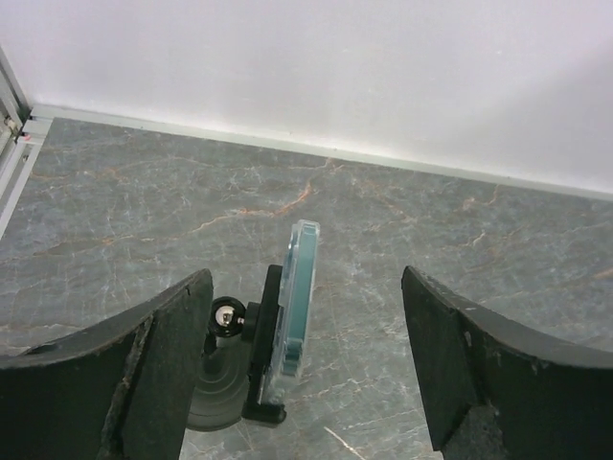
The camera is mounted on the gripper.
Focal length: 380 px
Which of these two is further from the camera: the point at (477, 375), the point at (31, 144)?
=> point at (31, 144)
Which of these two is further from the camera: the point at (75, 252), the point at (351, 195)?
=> point at (351, 195)
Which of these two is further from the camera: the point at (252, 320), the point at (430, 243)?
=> point at (430, 243)
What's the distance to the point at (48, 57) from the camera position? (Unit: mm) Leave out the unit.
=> 451
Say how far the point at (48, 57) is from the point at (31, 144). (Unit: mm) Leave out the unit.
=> 107
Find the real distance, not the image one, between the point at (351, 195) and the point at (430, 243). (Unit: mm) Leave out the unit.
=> 133
